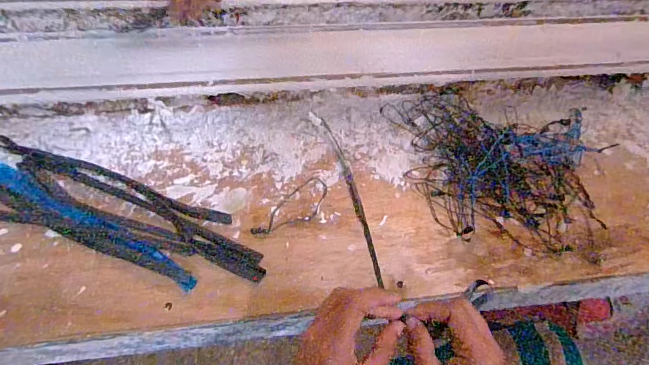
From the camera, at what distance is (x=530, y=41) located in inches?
23.54

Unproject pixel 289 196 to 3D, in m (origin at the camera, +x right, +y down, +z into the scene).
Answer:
(-0.040, 0.017, 0.480)

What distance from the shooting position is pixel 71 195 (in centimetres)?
46.9

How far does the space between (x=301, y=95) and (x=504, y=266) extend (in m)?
0.34

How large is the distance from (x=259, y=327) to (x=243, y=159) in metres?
0.20

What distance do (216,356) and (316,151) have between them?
0.26 meters

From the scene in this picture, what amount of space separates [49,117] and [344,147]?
38.0 cm

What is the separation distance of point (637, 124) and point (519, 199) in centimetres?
26.6

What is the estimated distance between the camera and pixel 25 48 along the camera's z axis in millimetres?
561

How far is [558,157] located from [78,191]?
1.940 ft

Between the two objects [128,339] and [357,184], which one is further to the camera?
[357,184]

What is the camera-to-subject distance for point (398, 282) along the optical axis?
0.42 m

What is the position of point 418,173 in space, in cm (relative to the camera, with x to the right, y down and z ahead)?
(12.0, -1.1, 50.5)

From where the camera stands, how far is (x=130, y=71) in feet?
1.91

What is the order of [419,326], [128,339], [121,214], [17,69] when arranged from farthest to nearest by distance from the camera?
[17,69] > [121,214] > [128,339] > [419,326]

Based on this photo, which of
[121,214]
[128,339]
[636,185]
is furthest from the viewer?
[636,185]

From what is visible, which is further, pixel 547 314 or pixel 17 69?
pixel 17 69

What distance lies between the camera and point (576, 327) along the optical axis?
48.2 centimetres

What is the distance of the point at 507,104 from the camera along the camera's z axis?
0.58 meters

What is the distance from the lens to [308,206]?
47.4cm

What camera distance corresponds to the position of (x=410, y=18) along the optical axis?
670 millimetres

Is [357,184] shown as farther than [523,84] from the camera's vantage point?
No

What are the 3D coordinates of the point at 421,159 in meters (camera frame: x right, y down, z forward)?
(0.126, -0.029, 0.516)
